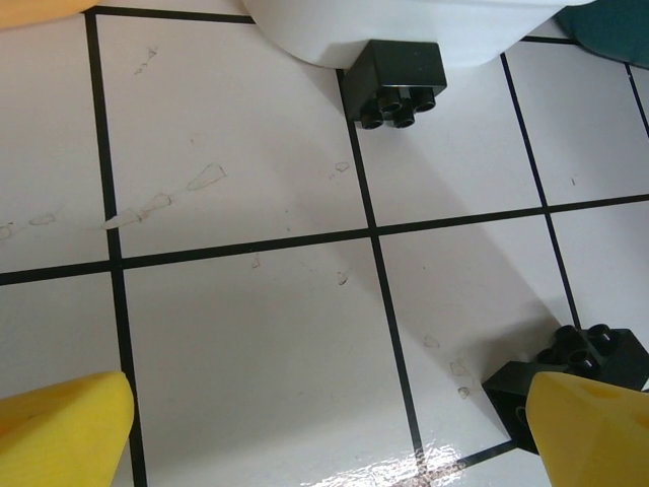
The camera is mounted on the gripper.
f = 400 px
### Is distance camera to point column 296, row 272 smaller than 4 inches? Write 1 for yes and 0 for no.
0

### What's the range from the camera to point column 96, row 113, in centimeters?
approx. 14.6 centimeters

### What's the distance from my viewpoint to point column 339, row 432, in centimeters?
approx. 15.0 centimeters

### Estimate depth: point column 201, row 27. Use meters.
approx. 0.165 meters

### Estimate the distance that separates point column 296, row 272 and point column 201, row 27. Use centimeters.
approx. 10.9 centimeters

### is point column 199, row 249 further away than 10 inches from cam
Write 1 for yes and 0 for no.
0

